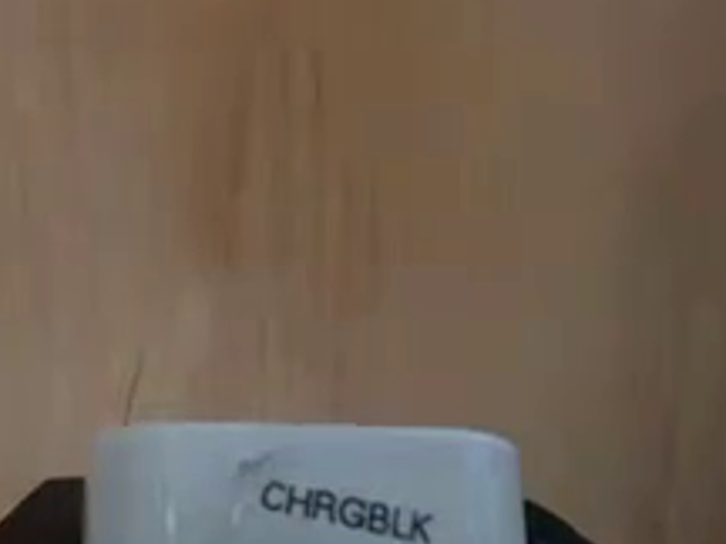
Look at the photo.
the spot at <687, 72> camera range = 129 mm
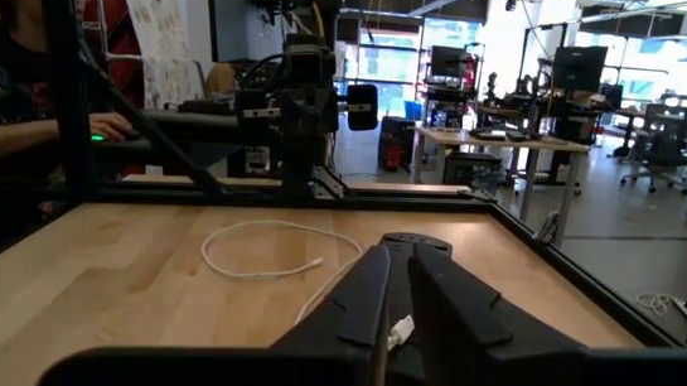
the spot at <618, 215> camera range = 3756 mm
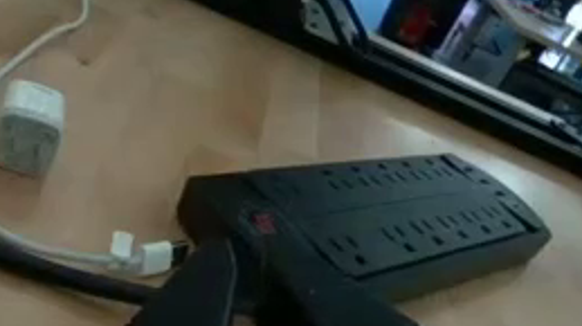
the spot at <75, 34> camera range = 511 mm
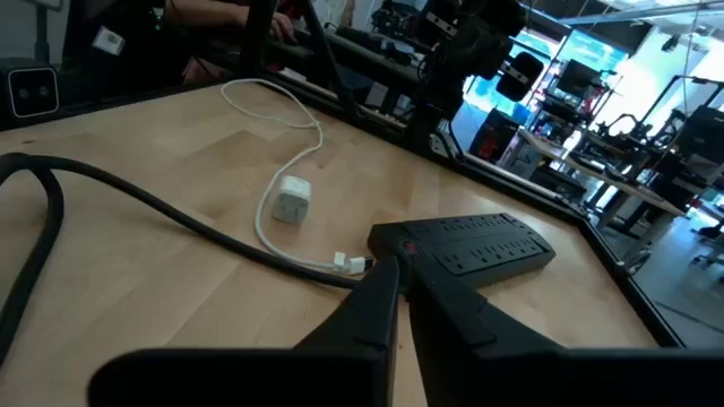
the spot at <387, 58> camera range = 1073 mm
